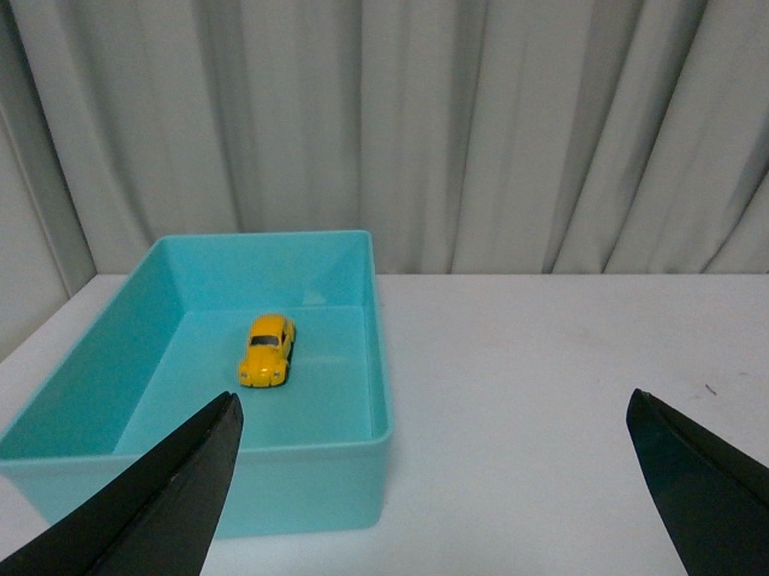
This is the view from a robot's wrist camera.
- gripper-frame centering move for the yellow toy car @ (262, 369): left by 12.4 cm, down by 22.1 cm
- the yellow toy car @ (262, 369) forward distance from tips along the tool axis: 28.4 cm
